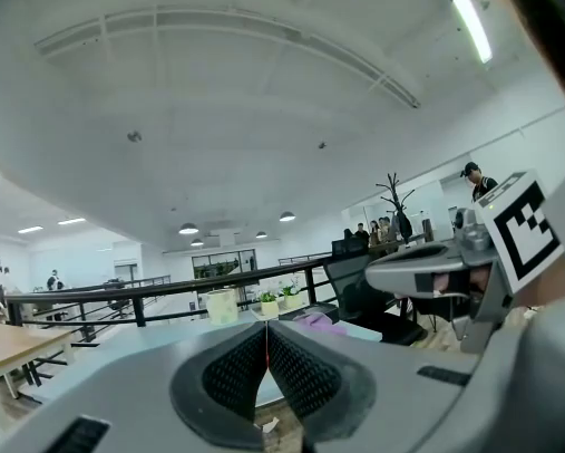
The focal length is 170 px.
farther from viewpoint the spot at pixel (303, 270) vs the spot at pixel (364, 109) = the spot at pixel (364, 109)
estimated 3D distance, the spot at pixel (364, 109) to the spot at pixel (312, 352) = 13.2 ft
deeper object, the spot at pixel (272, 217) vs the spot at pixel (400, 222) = the spot at pixel (272, 217)
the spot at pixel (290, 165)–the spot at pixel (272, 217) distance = 6.8 ft
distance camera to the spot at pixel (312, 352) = 0.2 ft
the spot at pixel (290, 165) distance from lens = 14.1 ft
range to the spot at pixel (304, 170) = 15.1 ft
